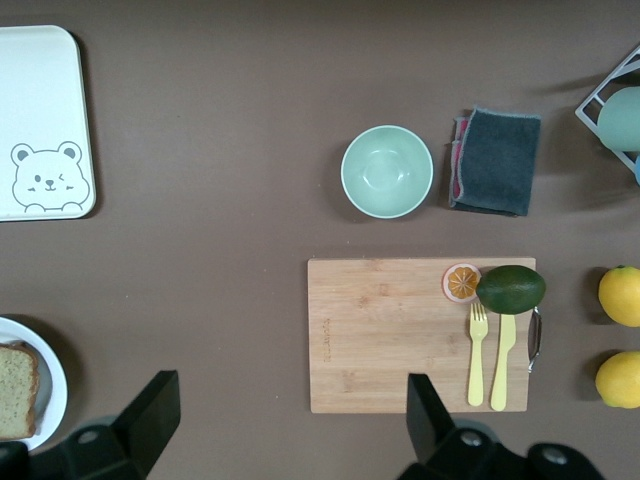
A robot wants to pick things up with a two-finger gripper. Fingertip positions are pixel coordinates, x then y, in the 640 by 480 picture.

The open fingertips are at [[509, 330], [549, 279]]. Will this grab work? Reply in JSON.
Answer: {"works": false, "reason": "slips"}

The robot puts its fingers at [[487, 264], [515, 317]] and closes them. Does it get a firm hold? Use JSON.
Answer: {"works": true}

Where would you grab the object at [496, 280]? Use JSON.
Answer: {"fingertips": [[498, 317], [519, 259]]}

